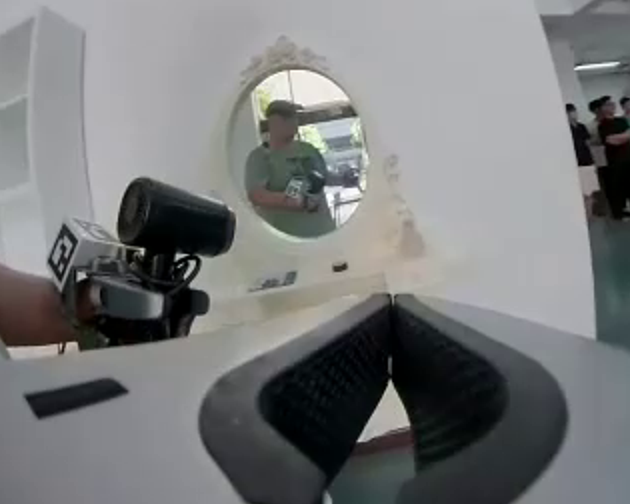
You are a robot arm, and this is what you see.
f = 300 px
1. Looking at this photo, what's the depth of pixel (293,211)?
102.2 centimetres
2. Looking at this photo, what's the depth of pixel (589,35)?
228.0 centimetres
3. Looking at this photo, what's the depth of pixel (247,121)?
96.1 centimetres
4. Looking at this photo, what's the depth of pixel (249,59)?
89.1 centimetres
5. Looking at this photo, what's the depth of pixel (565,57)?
290.5 centimetres
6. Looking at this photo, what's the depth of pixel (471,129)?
87.3 centimetres
